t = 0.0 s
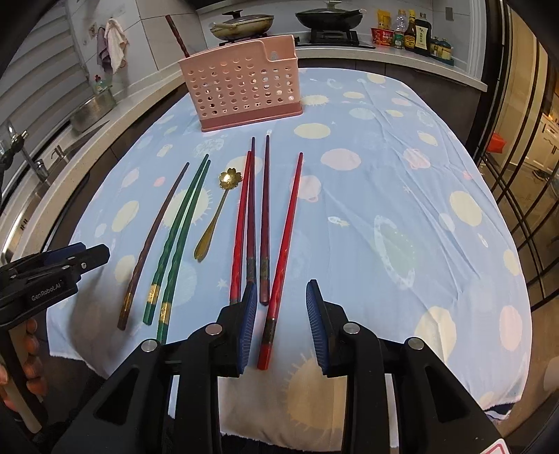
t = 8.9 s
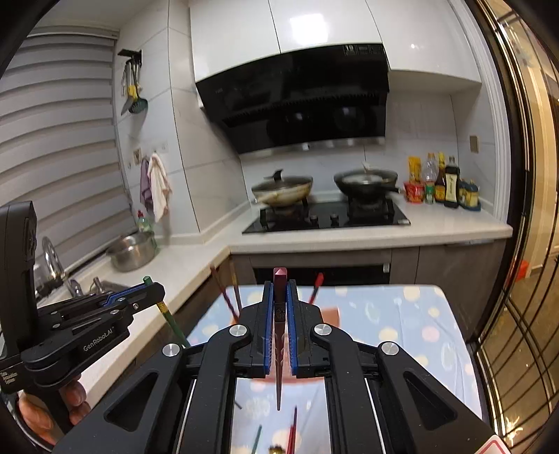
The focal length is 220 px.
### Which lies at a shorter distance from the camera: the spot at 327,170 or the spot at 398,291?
The spot at 398,291

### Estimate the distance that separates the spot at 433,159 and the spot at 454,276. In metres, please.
0.681 m

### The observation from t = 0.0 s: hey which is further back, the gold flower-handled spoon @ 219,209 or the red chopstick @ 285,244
The gold flower-handled spoon

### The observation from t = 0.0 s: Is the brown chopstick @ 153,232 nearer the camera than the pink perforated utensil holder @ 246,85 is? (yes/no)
Yes

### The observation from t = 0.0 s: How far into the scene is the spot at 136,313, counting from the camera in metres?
0.167 m

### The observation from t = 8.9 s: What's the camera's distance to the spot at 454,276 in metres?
0.715 m

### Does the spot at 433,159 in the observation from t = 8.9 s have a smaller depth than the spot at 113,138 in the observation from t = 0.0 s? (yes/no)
No

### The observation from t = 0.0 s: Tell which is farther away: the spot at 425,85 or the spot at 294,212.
The spot at 425,85

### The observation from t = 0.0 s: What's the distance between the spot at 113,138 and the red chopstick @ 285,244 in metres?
0.564 m

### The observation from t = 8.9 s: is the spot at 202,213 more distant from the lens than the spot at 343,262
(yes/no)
Yes

